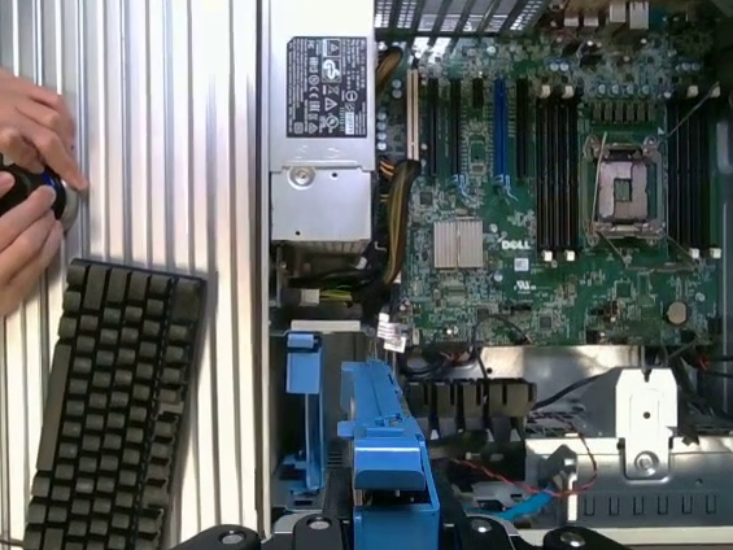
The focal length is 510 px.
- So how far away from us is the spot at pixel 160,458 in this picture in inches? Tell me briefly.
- The camera is 17.6 in from the spot at pixel 160,458.
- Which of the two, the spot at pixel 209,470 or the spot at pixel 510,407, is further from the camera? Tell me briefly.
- The spot at pixel 209,470, by depth.
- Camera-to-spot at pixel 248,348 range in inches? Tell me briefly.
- Estimated at 19.0 in.
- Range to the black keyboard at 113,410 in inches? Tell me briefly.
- I'd say 17.5 in.
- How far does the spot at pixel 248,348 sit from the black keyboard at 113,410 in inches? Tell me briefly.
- About 5.2 in apart.
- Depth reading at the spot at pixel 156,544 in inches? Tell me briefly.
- The camera is 17.6 in from the spot at pixel 156,544.
